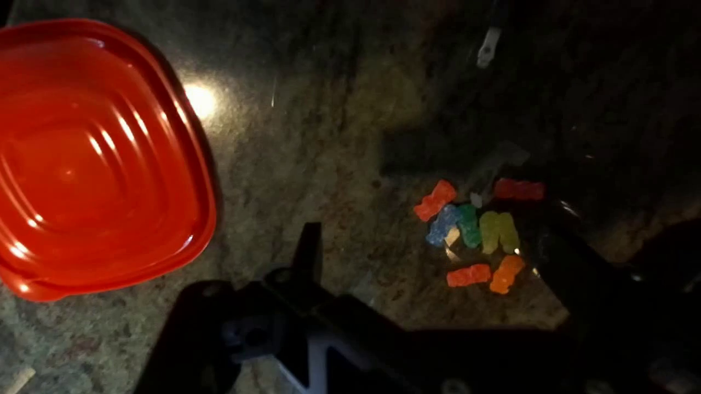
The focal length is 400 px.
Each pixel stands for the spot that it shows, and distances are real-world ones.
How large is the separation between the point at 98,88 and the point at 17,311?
176mm

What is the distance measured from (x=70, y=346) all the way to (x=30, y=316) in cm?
3.4

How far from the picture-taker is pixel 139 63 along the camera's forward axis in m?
0.220

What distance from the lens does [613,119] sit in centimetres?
24.1

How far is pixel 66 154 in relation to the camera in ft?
0.769

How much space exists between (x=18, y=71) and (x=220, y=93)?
0.348 feet

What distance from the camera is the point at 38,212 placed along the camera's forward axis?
0.247m

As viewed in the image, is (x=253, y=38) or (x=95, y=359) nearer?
(x=253, y=38)

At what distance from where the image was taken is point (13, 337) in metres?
0.287

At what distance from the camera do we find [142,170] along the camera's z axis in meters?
0.239

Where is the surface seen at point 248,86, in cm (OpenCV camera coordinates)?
(-6.0, -6.5, 23.1)

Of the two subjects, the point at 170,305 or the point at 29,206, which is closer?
the point at 29,206

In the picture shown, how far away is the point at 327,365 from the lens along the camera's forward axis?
3.90 inches

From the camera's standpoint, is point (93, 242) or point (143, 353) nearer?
point (93, 242)

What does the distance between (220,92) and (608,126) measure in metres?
0.231

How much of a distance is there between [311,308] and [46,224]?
23.7 centimetres

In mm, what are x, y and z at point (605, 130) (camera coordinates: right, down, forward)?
(152, -41, 243)

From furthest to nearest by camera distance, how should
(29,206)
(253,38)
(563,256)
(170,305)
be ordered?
1. (170,305)
2. (29,206)
3. (253,38)
4. (563,256)

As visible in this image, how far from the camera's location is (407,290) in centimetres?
27.9

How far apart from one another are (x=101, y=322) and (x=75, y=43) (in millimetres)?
186

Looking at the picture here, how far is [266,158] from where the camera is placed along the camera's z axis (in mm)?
246

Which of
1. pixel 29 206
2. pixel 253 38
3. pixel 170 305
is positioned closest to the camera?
pixel 253 38

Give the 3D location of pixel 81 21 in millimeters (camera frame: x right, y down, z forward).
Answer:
(-145, -95, 215)
